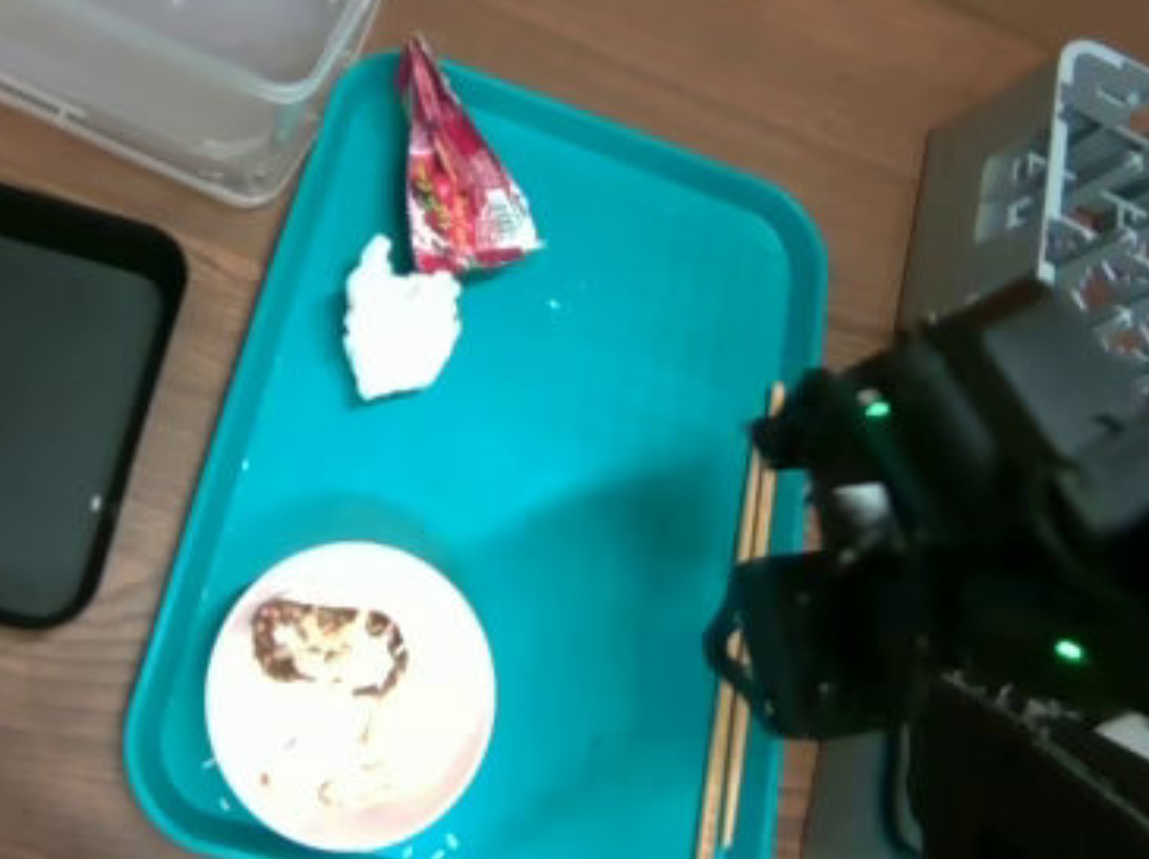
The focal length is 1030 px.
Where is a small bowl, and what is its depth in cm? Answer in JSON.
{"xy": [366, 577], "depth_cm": 46.6}
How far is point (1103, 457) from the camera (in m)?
0.279
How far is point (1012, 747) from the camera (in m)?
0.080
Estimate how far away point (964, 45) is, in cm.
71.6
